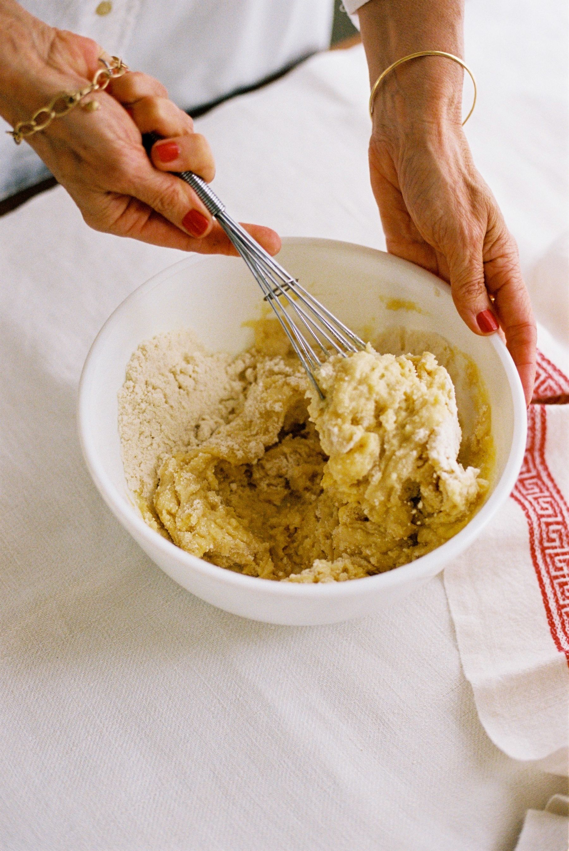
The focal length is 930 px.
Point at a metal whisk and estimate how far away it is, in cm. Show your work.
Pixel: (283, 293)
Endpoints: (156, 137), (342, 354)
Size in the image = √((342 - 156)² + (354 - 137)²) = 286 px
Physical size ≈ 17.0 cm
Depth = focal length · physical size / size in the image = 930 · 17.0 / 286 = 55.3 cm
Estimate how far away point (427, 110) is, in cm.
57.9
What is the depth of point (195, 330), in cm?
60.9
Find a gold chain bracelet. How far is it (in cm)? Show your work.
Pixel: (69, 100)
Endpoints: (14, 138), (124, 64)
Size in the image = √((124 - 14)² + (138 - 64)²) = 133 px
Physical size ≈ 7.5 cm
Depth = focal length · physical size / size in the image = 930 · 7.5 / 133 = 52.4 cm
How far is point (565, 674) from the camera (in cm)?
54.5
